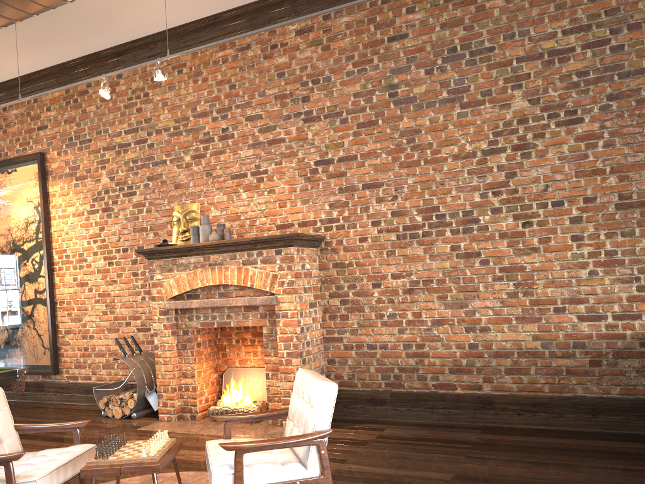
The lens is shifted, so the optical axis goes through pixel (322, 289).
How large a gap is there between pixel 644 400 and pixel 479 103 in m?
2.93

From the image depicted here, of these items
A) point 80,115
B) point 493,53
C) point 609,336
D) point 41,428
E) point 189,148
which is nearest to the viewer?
point 41,428

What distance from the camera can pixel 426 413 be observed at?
213 inches

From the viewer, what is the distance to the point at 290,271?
538 centimetres

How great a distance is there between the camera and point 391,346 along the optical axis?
5547 mm

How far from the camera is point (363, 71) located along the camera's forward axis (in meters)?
5.57

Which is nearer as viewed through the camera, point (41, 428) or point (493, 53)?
point (41, 428)

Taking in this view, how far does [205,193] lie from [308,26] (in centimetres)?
212

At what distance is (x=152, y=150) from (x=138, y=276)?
5.09ft

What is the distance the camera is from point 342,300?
5753mm

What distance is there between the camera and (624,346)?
4.68 metres

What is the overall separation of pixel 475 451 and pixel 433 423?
937 millimetres

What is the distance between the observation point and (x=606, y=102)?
15.3 feet

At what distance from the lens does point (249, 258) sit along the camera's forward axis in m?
5.58

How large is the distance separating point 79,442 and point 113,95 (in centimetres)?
485

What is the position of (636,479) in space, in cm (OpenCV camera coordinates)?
(206, 124, 366)

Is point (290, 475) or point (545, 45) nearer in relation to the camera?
point (290, 475)

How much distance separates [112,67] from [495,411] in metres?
5.98

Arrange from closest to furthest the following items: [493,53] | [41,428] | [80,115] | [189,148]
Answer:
[41,428] → [493,53] → [189,148] → [80,115]

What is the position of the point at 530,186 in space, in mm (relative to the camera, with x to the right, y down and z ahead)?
(1843, -916, 4944)

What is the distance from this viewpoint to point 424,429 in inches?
204

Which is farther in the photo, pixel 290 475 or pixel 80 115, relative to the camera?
pixel 80 115

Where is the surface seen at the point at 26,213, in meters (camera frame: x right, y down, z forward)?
(-4.08, -1.05, 7.68)
